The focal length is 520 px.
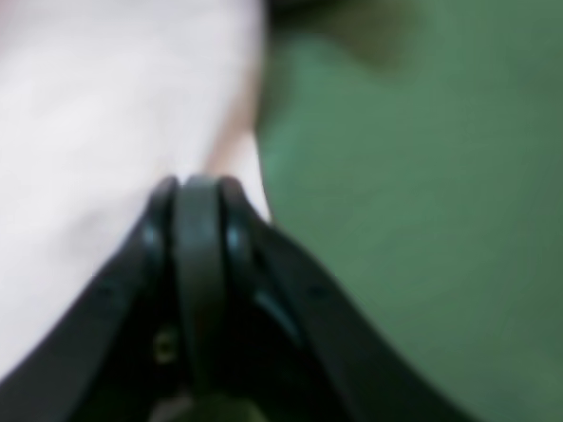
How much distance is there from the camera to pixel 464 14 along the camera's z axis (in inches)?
5.54

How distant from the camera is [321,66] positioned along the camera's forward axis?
0.13 metres

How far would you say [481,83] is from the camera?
138 mm

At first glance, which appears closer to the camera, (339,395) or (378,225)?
(339,395)

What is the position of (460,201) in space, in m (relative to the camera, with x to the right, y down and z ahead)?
(0.042, -0.002, 0.132)

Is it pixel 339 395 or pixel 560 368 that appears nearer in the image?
pixel 339 395

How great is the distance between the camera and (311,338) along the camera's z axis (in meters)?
0.07

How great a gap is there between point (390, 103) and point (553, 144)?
0.04 metres

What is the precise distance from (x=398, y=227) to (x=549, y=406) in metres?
0.05

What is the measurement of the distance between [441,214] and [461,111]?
1.04 inches

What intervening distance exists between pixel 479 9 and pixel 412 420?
0.375 ft

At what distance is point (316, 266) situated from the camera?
91 mm

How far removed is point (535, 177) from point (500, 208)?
0.01 metres

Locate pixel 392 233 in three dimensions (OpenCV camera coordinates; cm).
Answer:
(2.6, 0.6, 12.8)

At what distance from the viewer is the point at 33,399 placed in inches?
2.32

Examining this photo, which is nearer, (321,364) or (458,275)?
(321,364)

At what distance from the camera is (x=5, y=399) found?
0.192ft

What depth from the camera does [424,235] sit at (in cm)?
13.0

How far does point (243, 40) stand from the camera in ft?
0.42

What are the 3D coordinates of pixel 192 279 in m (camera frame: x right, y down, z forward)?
(-0.016, 0.012, 0.091)

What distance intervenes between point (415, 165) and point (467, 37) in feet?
0.12
